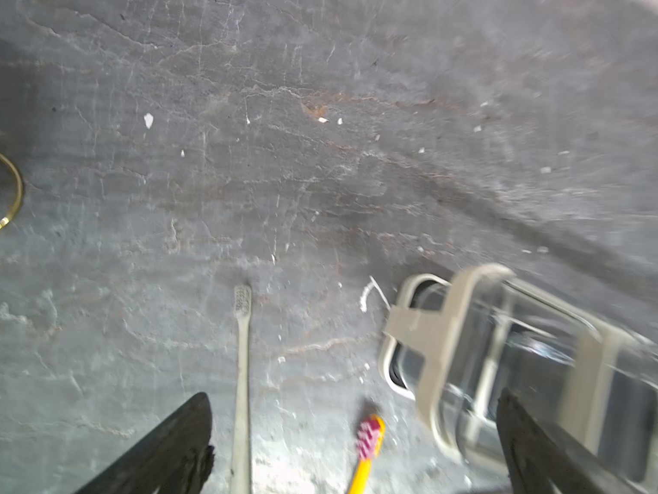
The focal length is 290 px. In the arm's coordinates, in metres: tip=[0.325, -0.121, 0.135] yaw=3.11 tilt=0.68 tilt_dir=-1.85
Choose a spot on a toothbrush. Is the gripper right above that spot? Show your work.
Toothbrush: pixel (371, 428)
Spot straight below the gripper: (324, 353)
Offset right in the image: about 0.033 m
Offset up in the image: about -0.047 m
Image right, in the arm's axes = (cos(yaw), sin(yaw)) = (cos(3.11), sin(3.11)) = (-1.000, 0.032)
Image up, in the arm's axes = (-sin(yaw), cos(yaw)) = (-0.032, -1.000)
Move = offset right * image right + offset up * image up = 0.033 * (-1.000, 0.032) + (-0.047) * (-0.032, -1.000) = (-0.031, 0.048) m
New position = tip + move = (0.325, -0.121) + (-0.031, 0.048) = (0.294, -0.073) m
Length of the move = sqrt((-0.031)^2 + 0.048^2) = 0.057 m
Lined up (within 0.02 m)? 0.057 >= 0.02, so no
